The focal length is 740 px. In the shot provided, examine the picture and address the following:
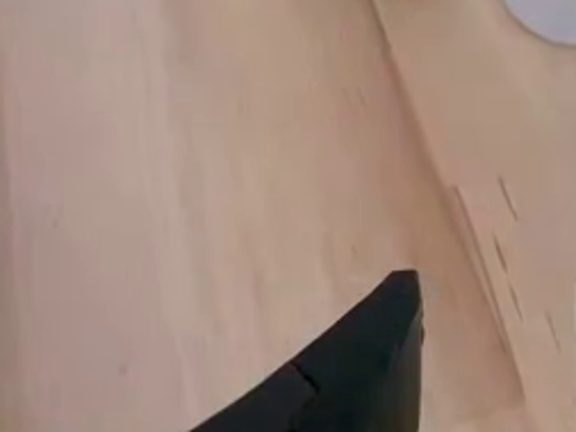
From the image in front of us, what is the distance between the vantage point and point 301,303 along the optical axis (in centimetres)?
21.1

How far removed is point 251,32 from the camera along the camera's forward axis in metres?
0.261

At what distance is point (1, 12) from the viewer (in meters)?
0.253

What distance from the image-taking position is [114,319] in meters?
0.205

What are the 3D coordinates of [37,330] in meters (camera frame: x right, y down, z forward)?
(-0.060, 0.028, 0.201)

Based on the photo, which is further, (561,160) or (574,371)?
(561,160)

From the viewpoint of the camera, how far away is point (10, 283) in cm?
20.7

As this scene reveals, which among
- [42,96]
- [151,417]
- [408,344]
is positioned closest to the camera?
[408,344]

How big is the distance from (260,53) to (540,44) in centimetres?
11.1

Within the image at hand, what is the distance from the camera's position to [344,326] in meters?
0.085

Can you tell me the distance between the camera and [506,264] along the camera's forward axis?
22.4cm

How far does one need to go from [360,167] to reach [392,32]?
0.208 feet

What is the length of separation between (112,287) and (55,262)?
0.016 meters

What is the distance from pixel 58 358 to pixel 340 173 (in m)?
0.094

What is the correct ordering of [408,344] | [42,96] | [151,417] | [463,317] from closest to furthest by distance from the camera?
[408,344] < [151,417] < [463,317] < [42,96]

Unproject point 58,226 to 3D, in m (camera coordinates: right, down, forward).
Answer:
(-0.060, 0.002, 0.216)

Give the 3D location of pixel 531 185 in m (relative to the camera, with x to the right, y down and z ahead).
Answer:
(0.083, -0.010, 0.241)

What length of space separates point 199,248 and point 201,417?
0.154ft

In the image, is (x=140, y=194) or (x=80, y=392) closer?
(x=80, y=392)

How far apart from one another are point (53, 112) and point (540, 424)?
16.8cm

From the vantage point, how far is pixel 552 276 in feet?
0.734

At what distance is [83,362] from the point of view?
0.198 m

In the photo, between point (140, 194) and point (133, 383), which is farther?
point (140, 194)
